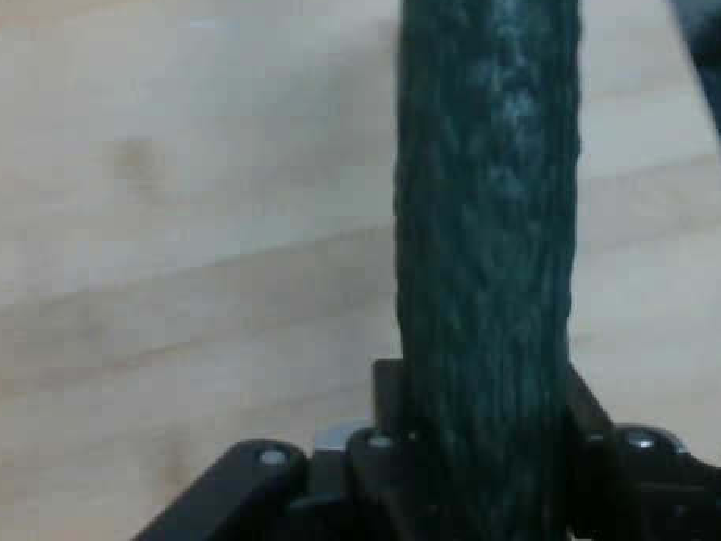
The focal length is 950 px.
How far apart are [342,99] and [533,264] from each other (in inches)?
7.25

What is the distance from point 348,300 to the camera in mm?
304

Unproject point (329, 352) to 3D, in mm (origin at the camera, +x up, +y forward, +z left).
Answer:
(-26, 300, 10)

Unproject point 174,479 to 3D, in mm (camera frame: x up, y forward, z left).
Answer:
(-64, 290, 57)

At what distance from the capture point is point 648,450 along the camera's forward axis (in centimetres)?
13.6

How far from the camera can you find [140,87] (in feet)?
1.034

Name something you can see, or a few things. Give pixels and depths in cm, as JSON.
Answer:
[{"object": "cucumber", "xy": [488, 195], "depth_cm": 14.3}, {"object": "board", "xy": [97, 212], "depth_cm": 30.6}]

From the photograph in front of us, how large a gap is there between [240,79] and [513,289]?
0.644ft

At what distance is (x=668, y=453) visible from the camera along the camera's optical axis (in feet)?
0.449

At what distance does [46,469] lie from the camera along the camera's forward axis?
0.950 ft

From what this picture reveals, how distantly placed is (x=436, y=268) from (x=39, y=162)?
20.3cm

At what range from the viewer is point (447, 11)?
0.477 feet

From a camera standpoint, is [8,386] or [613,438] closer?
[613,438]

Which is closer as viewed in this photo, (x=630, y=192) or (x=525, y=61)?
(x=525, y=61)

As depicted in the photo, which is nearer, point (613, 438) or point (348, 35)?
point (613, 438)

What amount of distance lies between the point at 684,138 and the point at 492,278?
20.0cm

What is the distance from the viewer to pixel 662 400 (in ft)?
0.987

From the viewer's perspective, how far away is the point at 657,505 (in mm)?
113
